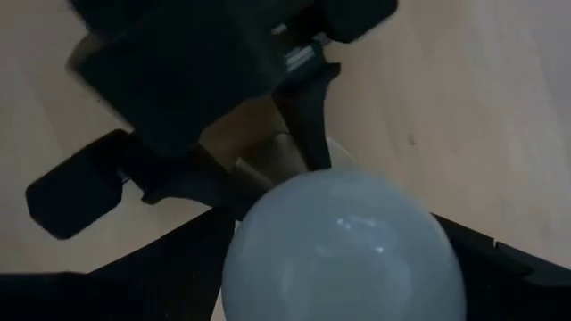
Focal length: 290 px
Prompt: how far the spot at x=410, y=155 from the spot at x=20, y=239
Report lengths in cm. Reply in plain English.
Response: Roughly 27.8 cm in a straight line.

Prompt: Is the spot at x=221, y=72 farther from the camera than the spot at x=410, y=155? (yes/no)
Response: no

Prompt: Guess how far the spot at x=426, y=92 is from the lens. Report lengths in cm. Reply in plain English.
Response: Looks like 20.9 cm.

Prompt: Please tell me the depth of the spot at x=343, y=66 as seen from the camera. Report lengths in cm. Reply in plain English.
Response: Close to 20.3 cm.

